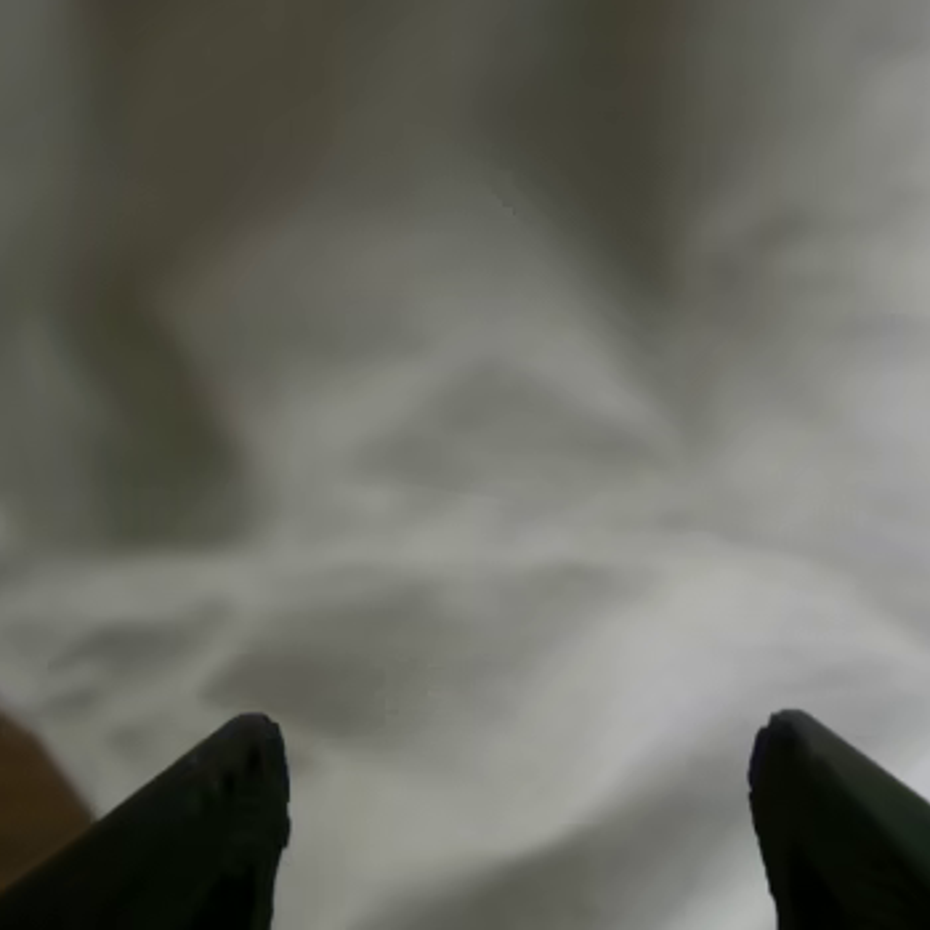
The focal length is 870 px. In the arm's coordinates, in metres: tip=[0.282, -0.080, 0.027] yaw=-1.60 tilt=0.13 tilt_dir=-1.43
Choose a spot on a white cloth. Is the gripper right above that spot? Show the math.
White cloth: pixel (511, 373)
Going straight down, the gripper lands at: (484, 572)
Gap right in the picture ≈ 0.003 m
Gap up in the picture ≈ 0.031 m
Picture right, in the arm's axes = (cos(yaw), sin(yaw)) = (cos(-1.60), sin(-1.60)) = (-0.029, -1.000)
Picture up, in the arm's axes = (-sin(yaw), cos(yaw)) = (1.000, -0.029)
Move = gap right × picture right + gap up × picture up = 0.003 × (-0.029, -1.000) + 0.031 × (1.000, -0.029) = (0.031, -0.004) m
Target = tip + move = (0.282, -0.080) + (0.031, -0.004) = (0.313, -0.084) m
Distance to move = √(0.031² + (-0.004)²) = 0.031 m
Lined up (within 0.02 m)? 0.031 ≥ 0.02, so no
